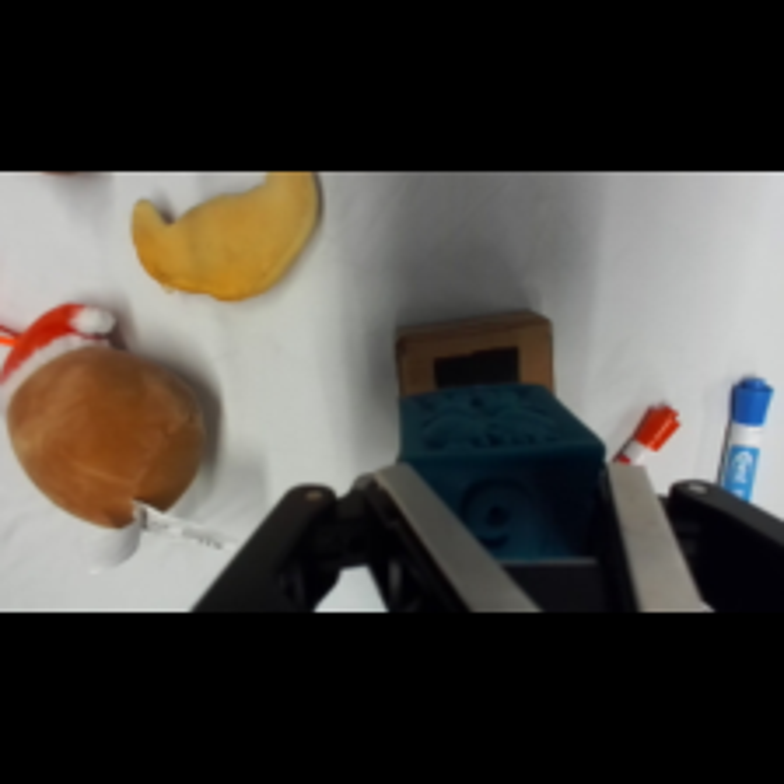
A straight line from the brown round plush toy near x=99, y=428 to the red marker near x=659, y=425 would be 33.2 centimeters long.
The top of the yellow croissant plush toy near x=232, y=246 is 2.8 centimeters above the work surface.
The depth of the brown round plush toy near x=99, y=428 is 21.7 centimeters.
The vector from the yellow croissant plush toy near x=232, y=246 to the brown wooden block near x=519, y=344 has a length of 16.4 centimeters.
